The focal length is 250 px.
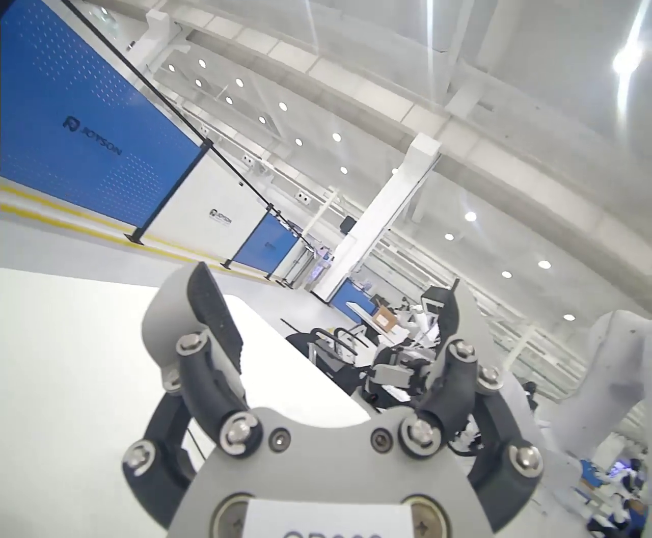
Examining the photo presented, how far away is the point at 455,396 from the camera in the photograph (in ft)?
0.224

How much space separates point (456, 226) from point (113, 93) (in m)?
5.469

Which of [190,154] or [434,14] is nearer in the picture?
[190,154]

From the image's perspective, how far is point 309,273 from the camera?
5.586 metres

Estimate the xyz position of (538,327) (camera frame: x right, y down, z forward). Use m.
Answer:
(4.363, 1.236, 4.952)

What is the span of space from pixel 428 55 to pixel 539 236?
333.4cm

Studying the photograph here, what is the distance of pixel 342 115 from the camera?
453.0cm

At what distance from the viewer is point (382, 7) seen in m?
2.784

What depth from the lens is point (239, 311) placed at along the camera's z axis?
75.3 cm

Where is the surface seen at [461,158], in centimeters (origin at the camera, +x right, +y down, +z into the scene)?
(188.6, -161.6, 348.5)

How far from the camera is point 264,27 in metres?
3.996

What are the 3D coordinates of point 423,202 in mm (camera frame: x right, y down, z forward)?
(1939, -1403, 5114)

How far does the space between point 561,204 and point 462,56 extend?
2321mm

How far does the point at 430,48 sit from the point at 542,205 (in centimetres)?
253.7

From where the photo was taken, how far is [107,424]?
234 mm

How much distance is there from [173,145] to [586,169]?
459.6cm

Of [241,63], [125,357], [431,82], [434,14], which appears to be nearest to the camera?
[125,357]

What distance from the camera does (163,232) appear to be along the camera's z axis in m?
2.451

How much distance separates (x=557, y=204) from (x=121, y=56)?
15.795 feet

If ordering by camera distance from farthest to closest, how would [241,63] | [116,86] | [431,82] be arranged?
1. [241,63]
2. [431,82]
3. [116,86]

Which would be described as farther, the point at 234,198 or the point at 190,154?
the point at 234,198

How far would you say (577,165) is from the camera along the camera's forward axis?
2.827 meters

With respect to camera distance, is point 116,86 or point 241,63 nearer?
point 116,86
